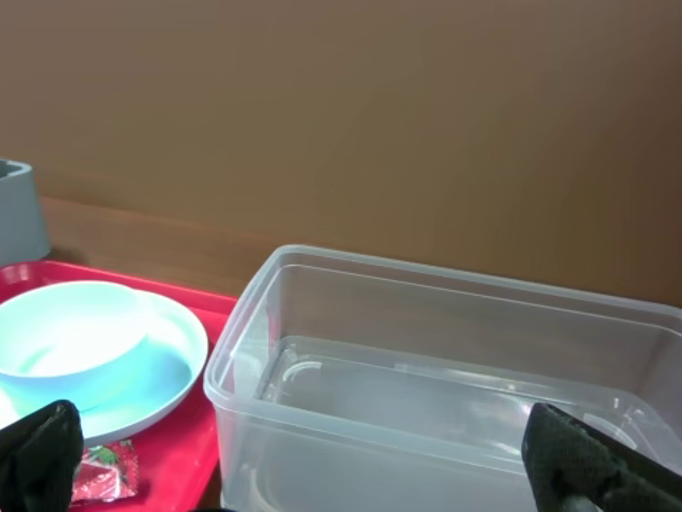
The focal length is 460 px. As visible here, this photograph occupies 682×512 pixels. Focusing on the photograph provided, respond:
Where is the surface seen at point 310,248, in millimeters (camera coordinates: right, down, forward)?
(-25, -6, 365)

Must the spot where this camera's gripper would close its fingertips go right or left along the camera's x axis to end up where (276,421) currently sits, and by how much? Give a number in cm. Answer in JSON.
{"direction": "left", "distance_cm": 2.1}

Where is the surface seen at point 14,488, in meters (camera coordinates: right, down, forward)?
(-0.053, 0.038, 0.070)

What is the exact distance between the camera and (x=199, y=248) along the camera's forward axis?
0.571 metres

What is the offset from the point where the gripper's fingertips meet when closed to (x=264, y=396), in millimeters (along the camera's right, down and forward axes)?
(-50, 73, 255)

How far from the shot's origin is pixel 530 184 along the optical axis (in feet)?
1.885

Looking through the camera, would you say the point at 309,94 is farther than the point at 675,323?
Yes

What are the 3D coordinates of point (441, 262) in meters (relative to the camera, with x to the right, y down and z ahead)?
(0.133, 0.009, 0.631)

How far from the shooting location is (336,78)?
0.546 metres

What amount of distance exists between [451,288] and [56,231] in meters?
0.494

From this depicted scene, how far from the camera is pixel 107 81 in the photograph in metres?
0.577

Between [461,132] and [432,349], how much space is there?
11.05 inches

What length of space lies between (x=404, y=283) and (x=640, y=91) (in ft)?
1.212

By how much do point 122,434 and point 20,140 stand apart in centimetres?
55.7

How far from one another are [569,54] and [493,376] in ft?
1.162

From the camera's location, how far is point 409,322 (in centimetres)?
38.9

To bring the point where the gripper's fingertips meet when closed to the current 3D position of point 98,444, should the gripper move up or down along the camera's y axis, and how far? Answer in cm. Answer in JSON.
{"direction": "down", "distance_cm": 8.0}

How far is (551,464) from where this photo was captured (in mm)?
88

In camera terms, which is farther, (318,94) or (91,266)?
(318,94)

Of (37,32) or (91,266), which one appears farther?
(37,32)

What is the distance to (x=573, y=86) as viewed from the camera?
0.523m

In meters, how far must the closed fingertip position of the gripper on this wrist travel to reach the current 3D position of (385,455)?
0.141

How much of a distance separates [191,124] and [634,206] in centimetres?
55.5

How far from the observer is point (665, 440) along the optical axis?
0.364 m

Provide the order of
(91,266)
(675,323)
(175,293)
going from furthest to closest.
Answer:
(91,266)
(175,293)
(675,323)

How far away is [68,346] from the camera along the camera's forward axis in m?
0.366

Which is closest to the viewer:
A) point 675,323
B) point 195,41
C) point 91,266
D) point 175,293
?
point 675,323
